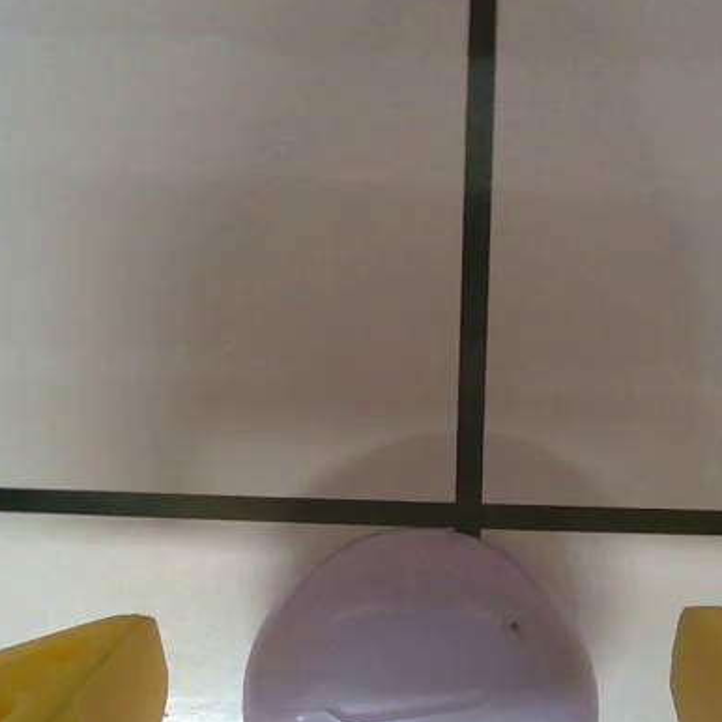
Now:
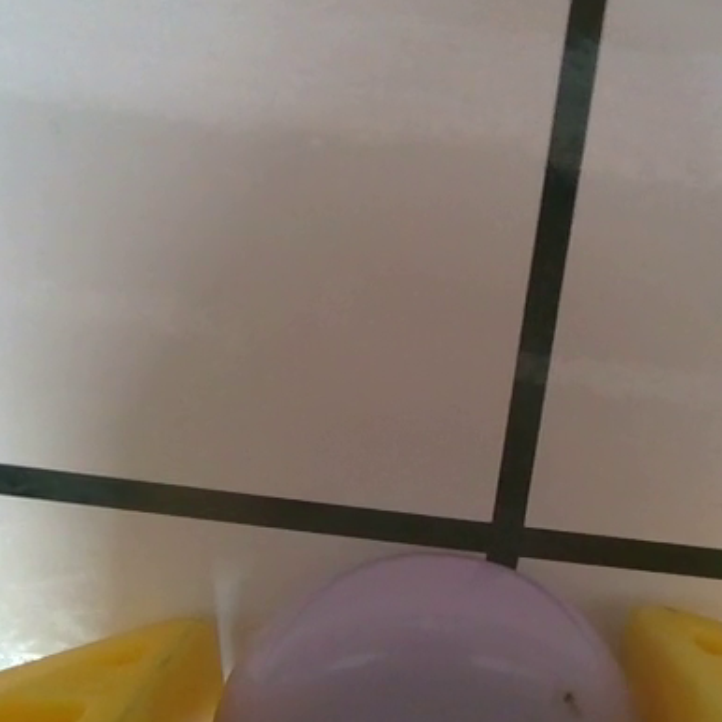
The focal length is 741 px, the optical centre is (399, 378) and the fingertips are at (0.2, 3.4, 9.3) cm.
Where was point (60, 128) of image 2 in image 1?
[77, 207]
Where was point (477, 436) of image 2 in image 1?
[435, 434]
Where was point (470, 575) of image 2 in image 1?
[435, 544]
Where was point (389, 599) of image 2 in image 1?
[369, 562]
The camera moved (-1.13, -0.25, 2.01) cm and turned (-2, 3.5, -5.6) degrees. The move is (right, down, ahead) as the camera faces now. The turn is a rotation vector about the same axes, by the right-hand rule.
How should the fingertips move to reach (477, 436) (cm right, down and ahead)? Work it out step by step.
Match in image 1: (435, 434)
Lens distortion: small
Without the rotation = (435, 434) rotated by (2, -3.5, 5.6) degrees = (385, 409)
Shift in x = 385 - 477 = -92 px
Pixels from centre = 385 - 399 = -14 px
Depth = (focal length · move right - pixels from centre · move ahead) / shift = (741 · (-1.13) - (-14) · 2.01) / (-92) = (-837.33 - (-28.14)) / (-92) = -809.19 / (-92) = 8.8 cm
Right of the camera = (x - centre x) · depth / focal length = (477 - 399) · 8.8 / 741 = 0.9 cm
Down from the camera = (y - centre y) · depth / focal length = (436 - 378) · 8.8 / 741 = 0.7 cm
Offset = (right, down, depth) - fingertips = (0.9, 0.7, 8.8) - (0.2, 3.4, 9.3) = (0.7, -2.7, -0.5) cm
Would closing now pinch that exact spot? no
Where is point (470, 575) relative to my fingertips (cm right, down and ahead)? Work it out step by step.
Match in image 1: (435, 544)
Lens distortion: small
Without the rotation = (435, 544) rotated by (2, -3.5, 5.6) degrees = (375, 517)
Shift in x = 375 - 470 = -95 px
Pixels from centre = 375 - 399 = -24 px
Depth = (focal length · move right - pixels from centre · move ahead) / shift = (741 · (-1.13) - (-24) · 2.01) / (-95) = (-837.33 - (-48.24)) / (-95) = -789.09 / (-95) = 8.3 cm
Right of the camera = (x - centre x) · depth / focal length = (470 - 399) · 8.3 / 741 = 0.8 cm
Down from the camera = (y - centre y) · depth / focal length = (575 - 378) · 8.3 / 741 = 2.2 cm
Offset = (right, down, depth) - fingertips = (0.8, 2.2, 8.3) - (0.2, 3.4, 9.3) = (0.6, -1.2, -1.0) cm
Would closing now pinch that exact spot? maybe
